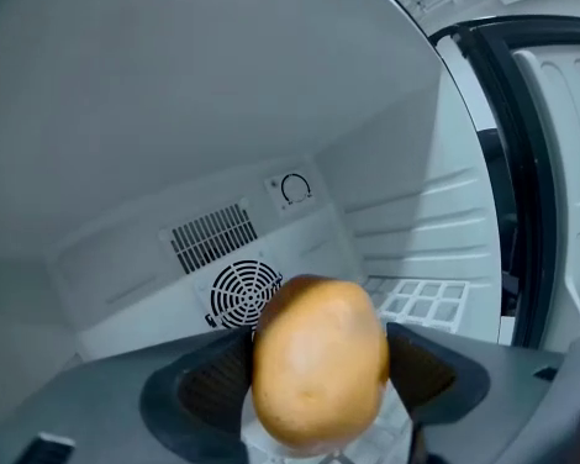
<question>Can the camera see the food right now?</question>
<answer>Yes</answer>
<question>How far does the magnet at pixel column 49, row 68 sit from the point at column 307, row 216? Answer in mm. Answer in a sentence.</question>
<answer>The camera can't see the magnet from here.</answer>
<question>Between the point at column 174, row 222 and the tape measure, which is at greater depth? Answer in a sentence.</question>
<answer>I can't spot any tape measure.</answer>
<question>What is the distance between the camera and the point at column 364, row 323? Answer in mm. Tell me briefly.</question>
<answer>71 millimeters from the camera.</answer>
